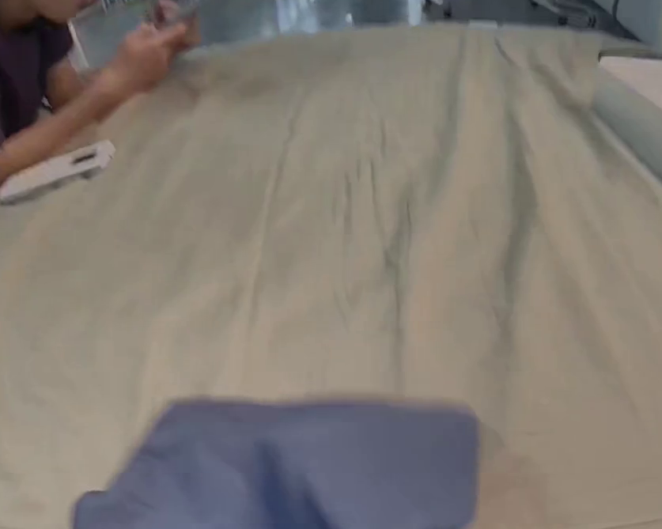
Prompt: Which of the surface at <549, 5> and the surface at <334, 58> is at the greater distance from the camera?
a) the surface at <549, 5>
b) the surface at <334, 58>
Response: a)

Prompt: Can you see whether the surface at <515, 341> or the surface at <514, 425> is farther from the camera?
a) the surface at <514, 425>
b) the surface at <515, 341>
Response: b)

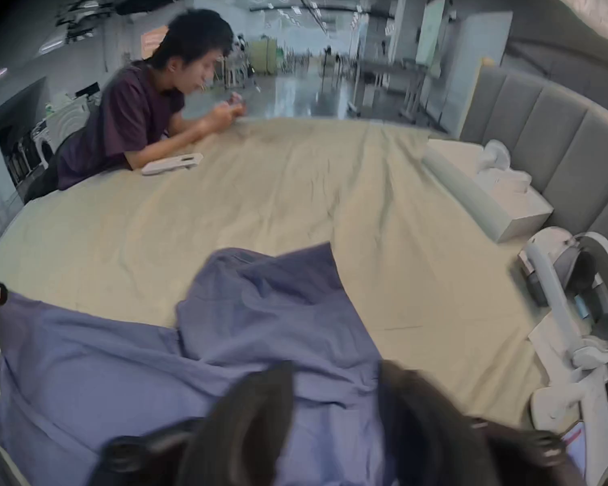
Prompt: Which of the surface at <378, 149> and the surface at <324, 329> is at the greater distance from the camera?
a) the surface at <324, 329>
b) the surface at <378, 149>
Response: b)

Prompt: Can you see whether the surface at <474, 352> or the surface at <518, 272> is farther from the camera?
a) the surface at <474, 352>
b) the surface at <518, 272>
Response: b)

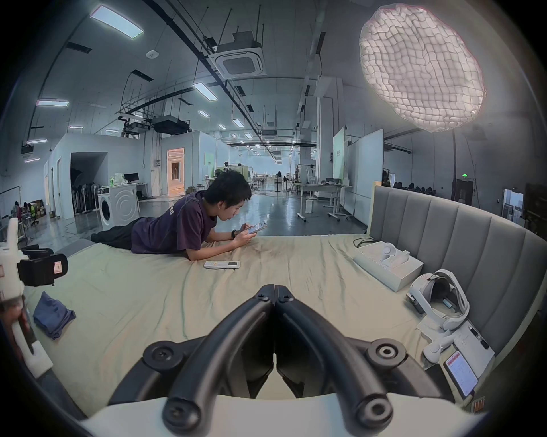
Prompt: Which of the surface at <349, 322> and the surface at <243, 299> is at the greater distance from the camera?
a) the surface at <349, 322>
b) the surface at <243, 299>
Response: b)

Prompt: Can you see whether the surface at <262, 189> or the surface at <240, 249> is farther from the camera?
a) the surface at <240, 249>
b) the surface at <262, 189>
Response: b)

